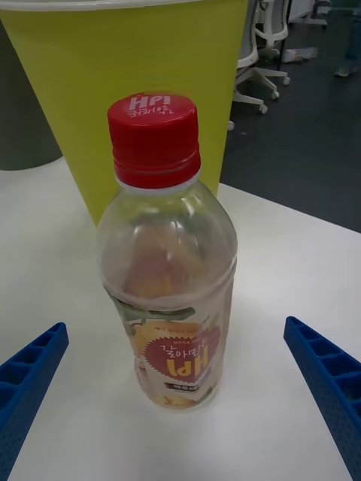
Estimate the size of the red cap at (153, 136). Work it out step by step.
Real span ≈ 3.3 cm
Opposite edges: (150, 94), (158, 188)
Span in the image = √((158 − 150)² + (188 − 94)²) = 94 px
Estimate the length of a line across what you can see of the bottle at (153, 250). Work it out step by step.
Real span ≈ 6.1 cm
Opposite edges: (97, 248), (235, 255)
Span in the image = √((235 − 97)² + (255 − 248)²) = 138 px
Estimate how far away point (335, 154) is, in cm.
201.4
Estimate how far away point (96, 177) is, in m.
0.281
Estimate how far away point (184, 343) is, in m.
0.145
